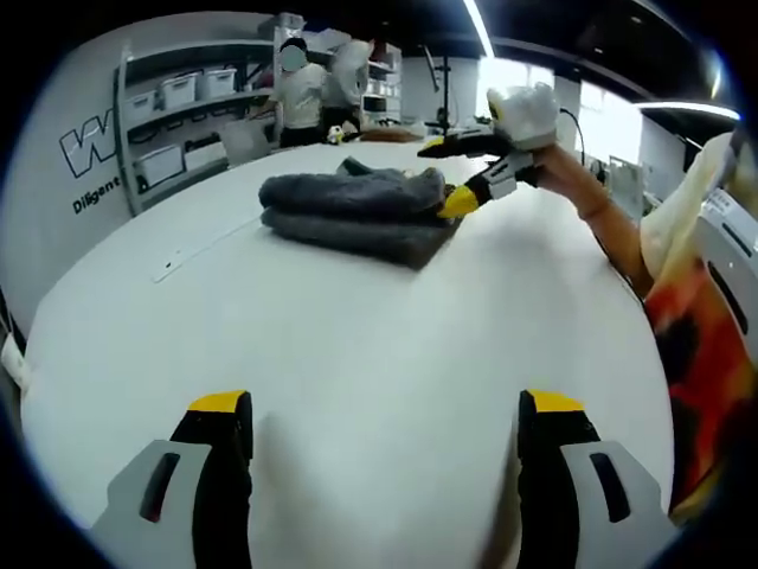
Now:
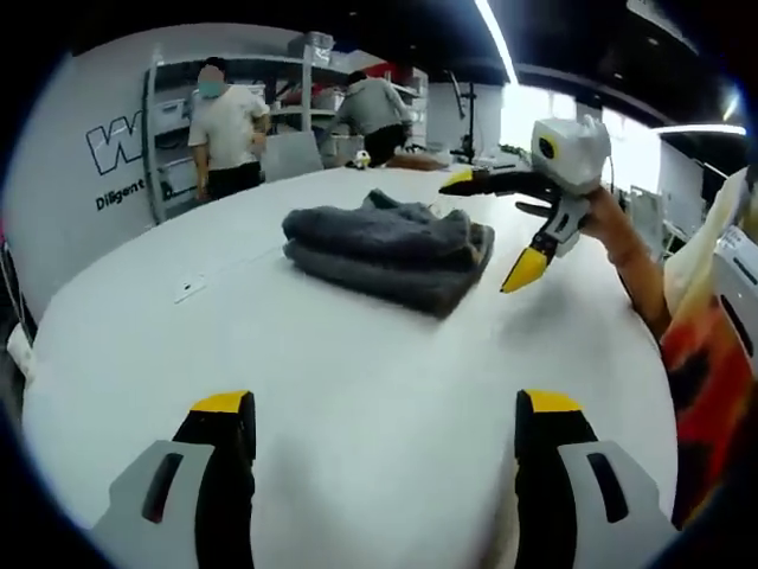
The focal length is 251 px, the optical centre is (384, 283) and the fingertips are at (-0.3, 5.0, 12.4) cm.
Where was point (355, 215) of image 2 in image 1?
[329, 177]
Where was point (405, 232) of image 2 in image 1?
[378, 190]
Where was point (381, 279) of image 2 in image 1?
[355, 235]
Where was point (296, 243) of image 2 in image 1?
[273, 210]
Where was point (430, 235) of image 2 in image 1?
[402, 191]
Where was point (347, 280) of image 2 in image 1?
[322, 239]
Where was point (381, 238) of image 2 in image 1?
[354, 196]
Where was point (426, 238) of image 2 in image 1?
[399, 195]
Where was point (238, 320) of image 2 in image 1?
[220, 288]
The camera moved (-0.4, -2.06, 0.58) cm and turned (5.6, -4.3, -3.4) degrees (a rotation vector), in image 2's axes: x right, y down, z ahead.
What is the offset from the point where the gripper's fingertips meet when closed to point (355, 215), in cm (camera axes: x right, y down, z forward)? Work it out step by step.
Match in image 1: (329, 177)
Lens distortion: too large to triangulate
Depth by eye ≈ 29.8 cm
Right of the camera ≈ -3.4 cm
Down from the camera ≈ -8.4 cm
Offset = (right, down, depth) − fingertips = (-3.4, -8.4, 29.8) − (-0.3, 5.0, 12.4) = (-3.1, -13.4, 17.4) cm
Between the fingers? no
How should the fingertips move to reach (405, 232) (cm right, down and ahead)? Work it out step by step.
Match in image 1: (378, 190)
Lens distortion: too large to triangulate
Depth by eye ≈ 25.9 cm
Right of the camera = (x − centre x) × depth ÷ focal length = (405 − 384) × 25.9 ÷ 251 = 2.2 cm
Down from the camera = (y − centre y) × depth ÷ focal length = (232 − 283) × 25.9 ÷ 251 = -5.3 cm
Offset = (right, down, depth) − fingertips = (2.2, -5.3, 25.9) − (-0.3, 5.0, 12.4) = (2.5, -10.3, 13.5) cm
Between the fingers? no
